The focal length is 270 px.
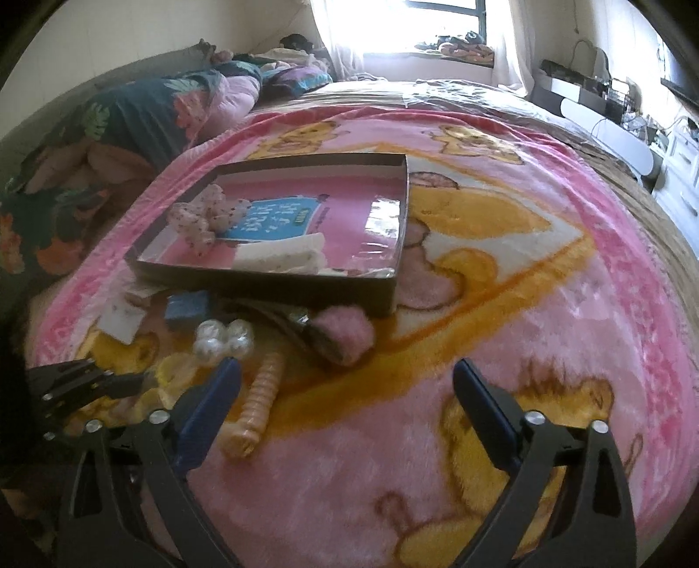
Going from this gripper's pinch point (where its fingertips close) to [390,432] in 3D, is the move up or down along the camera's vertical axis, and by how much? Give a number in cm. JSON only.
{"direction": "down", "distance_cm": 4.8}

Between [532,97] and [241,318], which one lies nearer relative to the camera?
[241,318]

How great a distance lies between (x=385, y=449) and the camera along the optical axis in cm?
13.2

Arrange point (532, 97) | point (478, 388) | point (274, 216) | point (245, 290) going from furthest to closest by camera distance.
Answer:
1. point (532, 97)
2. point (274, 216)
3. point (245, 290)
4. point (478, 388)

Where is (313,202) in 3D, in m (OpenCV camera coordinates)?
(-0.040, -0.101, 0.309)

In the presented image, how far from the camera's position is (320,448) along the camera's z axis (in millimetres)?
136

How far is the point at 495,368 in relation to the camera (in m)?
0.158

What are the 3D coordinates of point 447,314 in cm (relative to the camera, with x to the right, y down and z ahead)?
(7.7, 2.1, 19.5)

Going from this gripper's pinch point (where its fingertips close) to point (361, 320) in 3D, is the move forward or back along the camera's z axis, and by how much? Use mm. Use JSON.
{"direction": "forward", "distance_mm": 37}

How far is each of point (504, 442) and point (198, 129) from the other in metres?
0.764

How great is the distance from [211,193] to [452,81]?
1667 mm

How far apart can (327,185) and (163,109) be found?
1.610 feet

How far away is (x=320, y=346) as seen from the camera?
16.5 centimetres

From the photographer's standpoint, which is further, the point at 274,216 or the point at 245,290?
the point at 274,216

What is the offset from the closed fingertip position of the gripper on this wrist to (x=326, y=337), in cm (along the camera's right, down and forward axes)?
(-1.4, -0.6, 3.2)

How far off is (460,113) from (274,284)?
66.1cm

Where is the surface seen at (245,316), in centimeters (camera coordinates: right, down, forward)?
(-7.4, 2.1, 18.6)

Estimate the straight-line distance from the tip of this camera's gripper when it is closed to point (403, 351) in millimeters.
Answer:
62

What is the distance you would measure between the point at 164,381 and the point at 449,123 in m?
0.699

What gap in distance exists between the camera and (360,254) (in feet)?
0.794

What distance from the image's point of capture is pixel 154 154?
0.432m

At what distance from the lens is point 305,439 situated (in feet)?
0.459

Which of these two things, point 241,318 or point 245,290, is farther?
point 245,290

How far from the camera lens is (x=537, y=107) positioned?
0.881 m

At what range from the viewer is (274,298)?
0.206 m

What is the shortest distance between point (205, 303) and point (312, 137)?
467 mm

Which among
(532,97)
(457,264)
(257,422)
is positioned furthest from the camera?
(532,97)
